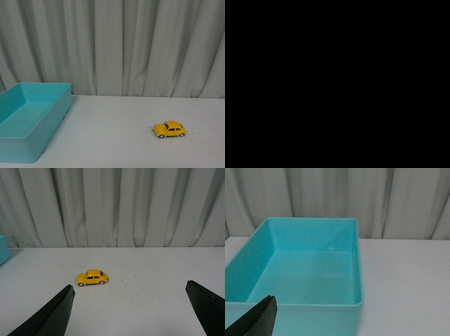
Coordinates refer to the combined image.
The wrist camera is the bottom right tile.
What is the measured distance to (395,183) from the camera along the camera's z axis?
57.5cm

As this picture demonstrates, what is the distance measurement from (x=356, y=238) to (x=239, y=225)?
0.377 m

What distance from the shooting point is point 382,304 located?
449 mm

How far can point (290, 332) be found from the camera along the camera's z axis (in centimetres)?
35.4

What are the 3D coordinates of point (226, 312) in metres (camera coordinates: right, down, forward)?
(-0.161, 0.088, 0.321)

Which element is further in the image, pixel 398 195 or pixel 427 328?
pixel 398 195

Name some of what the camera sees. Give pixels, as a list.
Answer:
- bin (284, 308)

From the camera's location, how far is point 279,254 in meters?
0.611

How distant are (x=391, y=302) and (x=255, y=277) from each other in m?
0.302

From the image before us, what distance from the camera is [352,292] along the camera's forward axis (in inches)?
18.61

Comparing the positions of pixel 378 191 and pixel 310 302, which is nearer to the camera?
pixel 310 302

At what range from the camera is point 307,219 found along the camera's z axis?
0.572 metres

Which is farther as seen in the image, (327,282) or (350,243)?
(350,243)

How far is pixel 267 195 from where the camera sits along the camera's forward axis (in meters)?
0.593

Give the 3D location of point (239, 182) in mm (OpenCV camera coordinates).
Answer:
(-265, -188, 596)

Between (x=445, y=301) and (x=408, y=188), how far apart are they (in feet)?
0.993

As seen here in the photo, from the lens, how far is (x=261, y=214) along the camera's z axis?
643 mm

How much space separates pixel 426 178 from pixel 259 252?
18.23 inches
